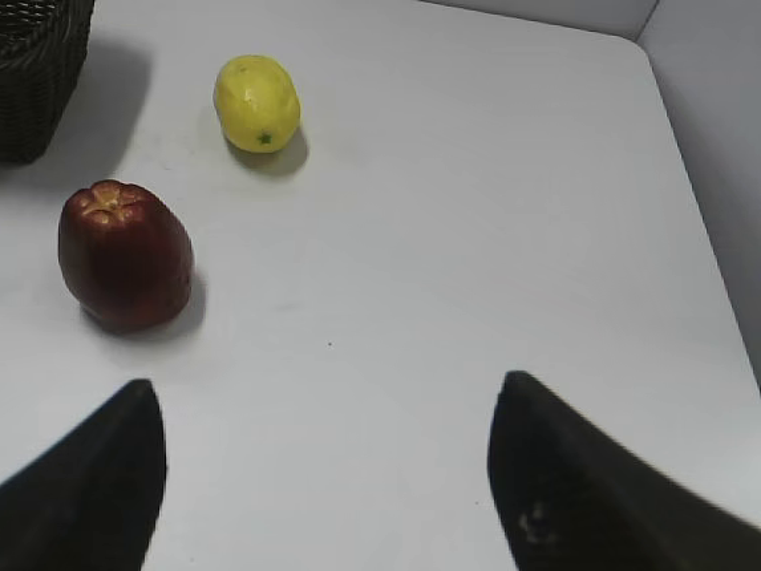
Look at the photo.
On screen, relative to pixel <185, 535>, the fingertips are higher.
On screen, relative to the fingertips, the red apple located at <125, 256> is higher.
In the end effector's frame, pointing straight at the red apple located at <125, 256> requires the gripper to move down.
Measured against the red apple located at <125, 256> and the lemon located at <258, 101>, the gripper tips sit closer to the red apple.
